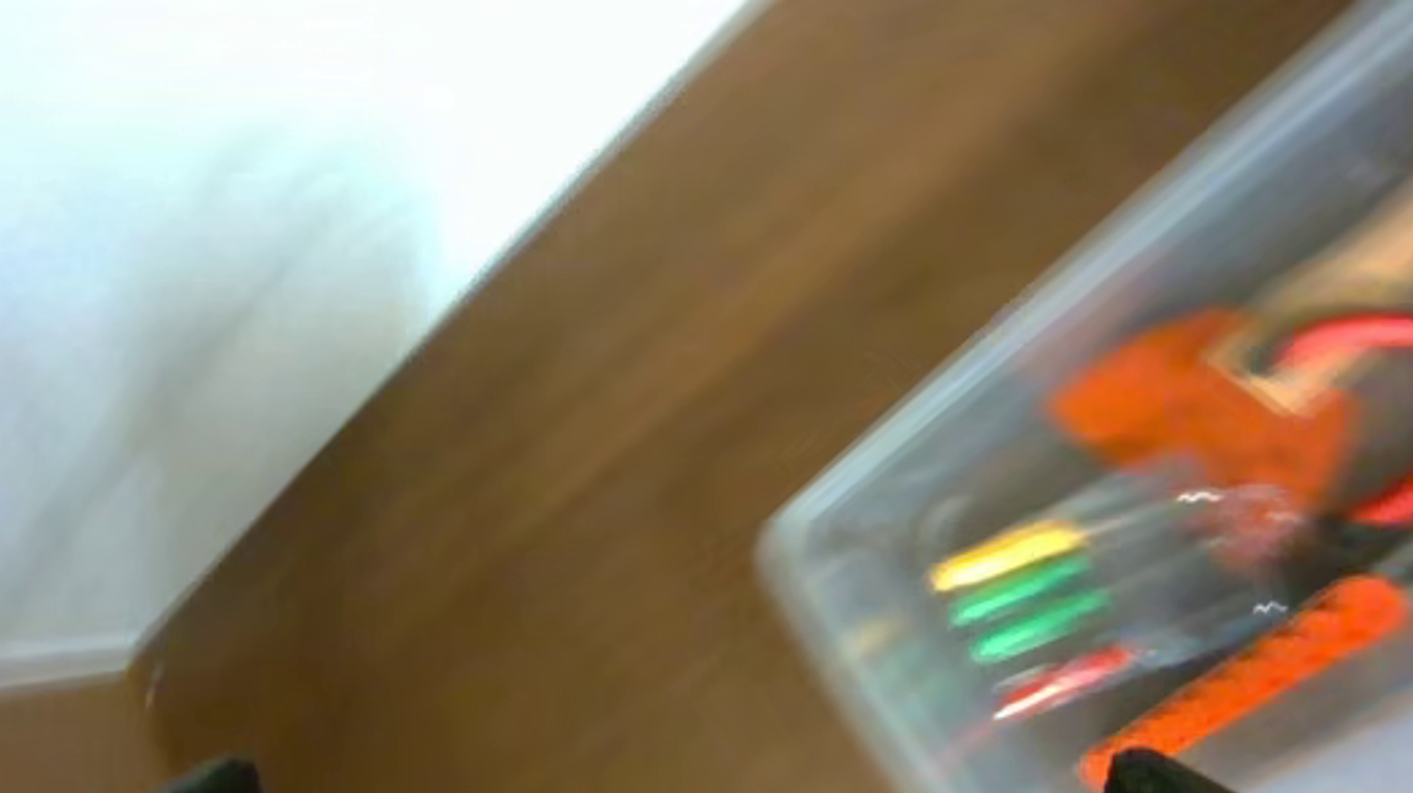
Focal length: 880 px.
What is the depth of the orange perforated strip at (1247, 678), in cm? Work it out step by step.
True size ≈ 13.4 cm
Edges: (1081, 778), (1399, 587)
Size in the image = √((1399 - 1081)² + (778 - 587)²) = 371 px
Depth = focal length · true size / size in the image = 880 · 13.4 / 371 = 31.8 cm
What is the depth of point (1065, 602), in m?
0.370
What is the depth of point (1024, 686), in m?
0.379
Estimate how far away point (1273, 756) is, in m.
0.333
